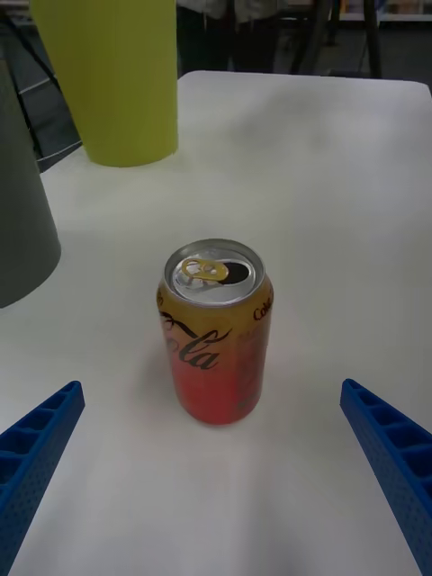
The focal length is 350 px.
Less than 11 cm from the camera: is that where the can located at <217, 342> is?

No

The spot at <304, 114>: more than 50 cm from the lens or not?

Yes

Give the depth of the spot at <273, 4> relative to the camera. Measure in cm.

149.2 cm

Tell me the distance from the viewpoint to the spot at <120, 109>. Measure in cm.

50.0 cm

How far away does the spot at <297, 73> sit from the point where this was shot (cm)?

138.7 cm

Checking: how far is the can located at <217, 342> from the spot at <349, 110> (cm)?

70.8 cm

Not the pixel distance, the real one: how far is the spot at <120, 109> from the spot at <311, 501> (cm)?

51.8 cm

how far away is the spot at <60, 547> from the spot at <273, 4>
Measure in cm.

191.0 cm

